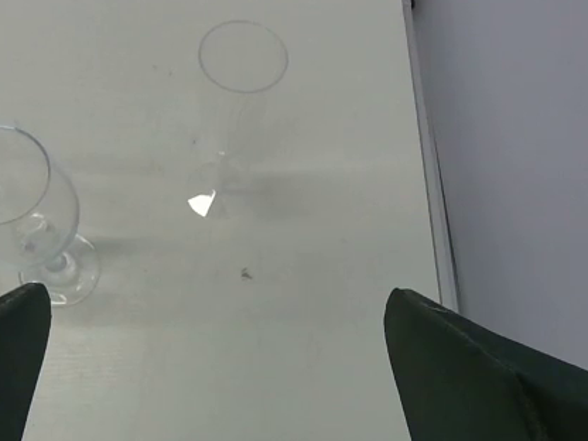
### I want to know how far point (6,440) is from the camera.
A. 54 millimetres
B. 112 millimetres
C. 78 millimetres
B

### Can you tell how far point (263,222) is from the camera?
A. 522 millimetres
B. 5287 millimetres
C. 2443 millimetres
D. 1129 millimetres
A

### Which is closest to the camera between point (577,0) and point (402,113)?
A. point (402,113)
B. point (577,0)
B

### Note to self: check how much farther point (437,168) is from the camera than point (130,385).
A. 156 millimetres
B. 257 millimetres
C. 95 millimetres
A

